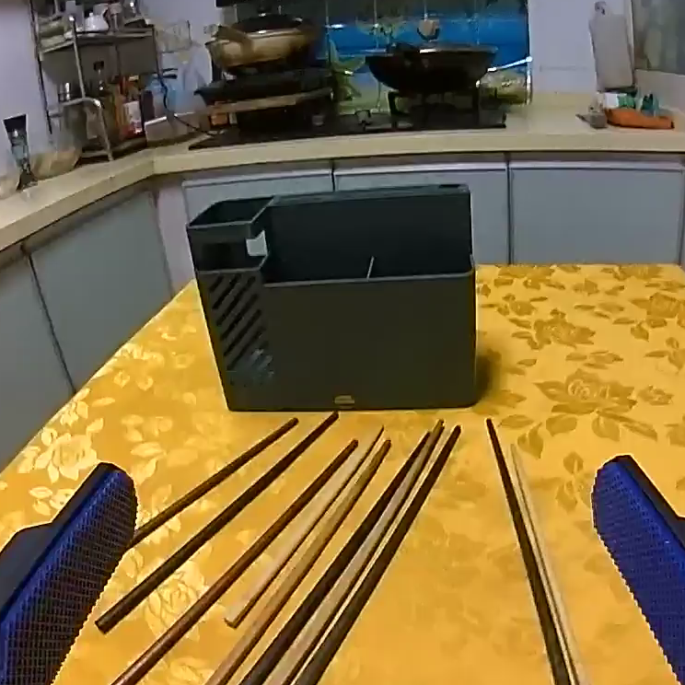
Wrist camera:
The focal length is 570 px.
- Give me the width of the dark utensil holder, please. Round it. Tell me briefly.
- Best guess: 20 cm.
